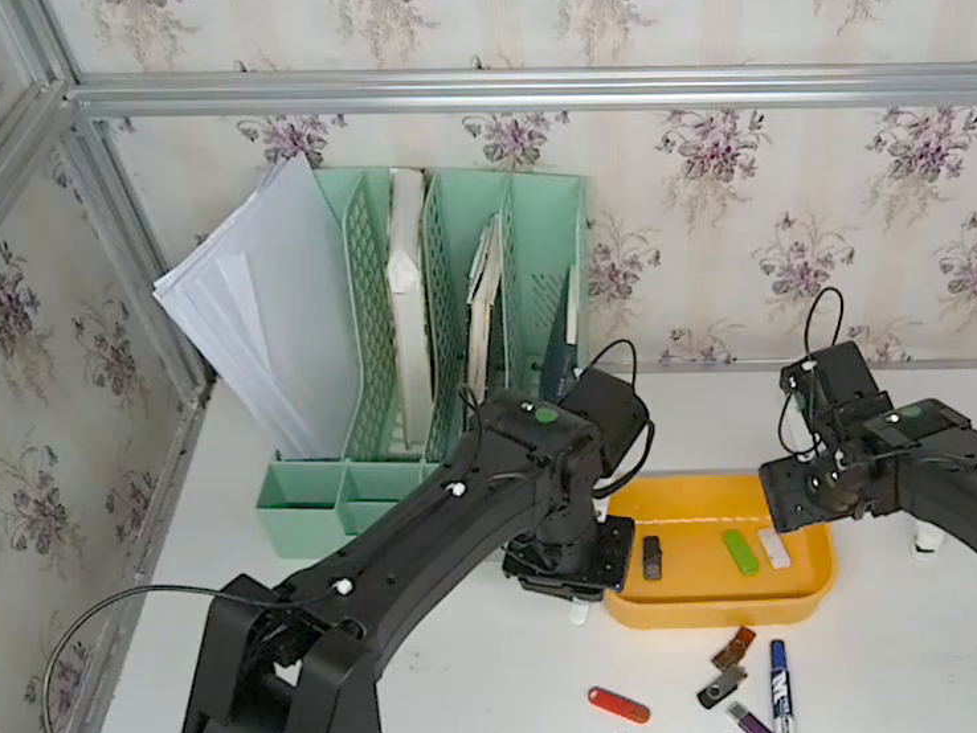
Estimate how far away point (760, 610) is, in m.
1.014
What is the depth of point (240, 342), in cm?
95.8
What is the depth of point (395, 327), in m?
0.986
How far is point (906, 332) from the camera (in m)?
1.251
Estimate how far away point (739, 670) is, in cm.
96.9
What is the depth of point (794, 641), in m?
0.993
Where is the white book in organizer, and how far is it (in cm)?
(407, 275), 94.5 cm
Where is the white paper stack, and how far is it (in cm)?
(272, 291), 96.0 cm
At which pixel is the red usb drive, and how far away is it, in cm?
(613, 701), 94.5 cm
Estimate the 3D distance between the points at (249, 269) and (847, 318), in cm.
71.3
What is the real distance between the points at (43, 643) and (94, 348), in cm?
31.8
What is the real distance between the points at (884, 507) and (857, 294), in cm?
55.9
